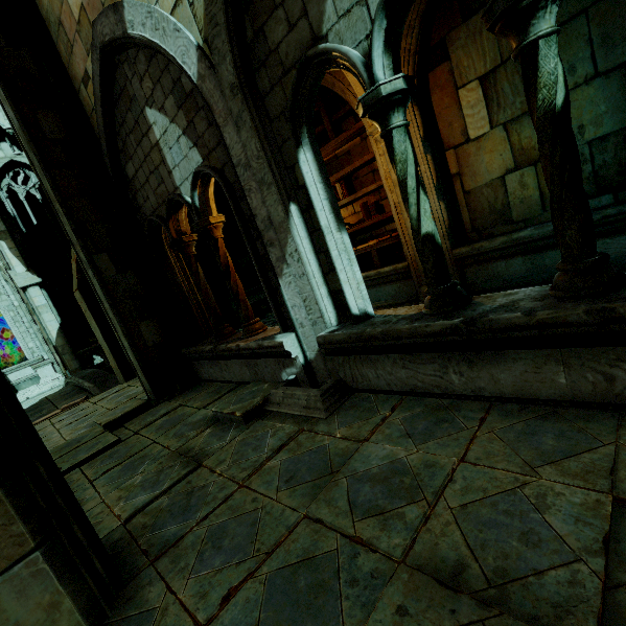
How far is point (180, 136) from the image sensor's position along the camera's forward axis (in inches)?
180

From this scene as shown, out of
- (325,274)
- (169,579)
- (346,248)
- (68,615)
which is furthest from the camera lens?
(325,274)

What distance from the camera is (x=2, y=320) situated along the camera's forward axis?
25.5 m

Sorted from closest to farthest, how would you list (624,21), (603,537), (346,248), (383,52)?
1. (603,537)
2. (383,52)
3. (346,248)
4. (624,21)

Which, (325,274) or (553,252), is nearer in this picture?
(325,274)

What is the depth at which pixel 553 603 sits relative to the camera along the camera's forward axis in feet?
4.34

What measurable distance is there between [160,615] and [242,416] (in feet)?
6.99

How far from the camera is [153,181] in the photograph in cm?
551

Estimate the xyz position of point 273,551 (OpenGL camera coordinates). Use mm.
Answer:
(-254, -1528, -2102)

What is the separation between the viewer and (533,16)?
6.24 feet

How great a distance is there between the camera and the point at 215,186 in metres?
12.5

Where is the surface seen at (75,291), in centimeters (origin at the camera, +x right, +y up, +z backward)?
(-666, 61, -943)

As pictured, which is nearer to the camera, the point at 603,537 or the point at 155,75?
the point at 603,537

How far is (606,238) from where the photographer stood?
4.61 metres

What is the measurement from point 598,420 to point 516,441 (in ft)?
1.70

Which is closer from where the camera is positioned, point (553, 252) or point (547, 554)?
point (547, 554)

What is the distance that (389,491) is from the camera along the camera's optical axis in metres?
2.18

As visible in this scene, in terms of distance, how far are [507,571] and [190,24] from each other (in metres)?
5.23

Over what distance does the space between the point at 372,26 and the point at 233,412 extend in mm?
3944

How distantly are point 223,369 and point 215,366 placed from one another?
234 millimetres

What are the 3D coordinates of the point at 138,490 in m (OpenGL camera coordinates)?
(-1.78, -1.81, -3.36)

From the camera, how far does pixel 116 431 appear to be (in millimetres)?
5641

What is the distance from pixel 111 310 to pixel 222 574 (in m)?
5.45
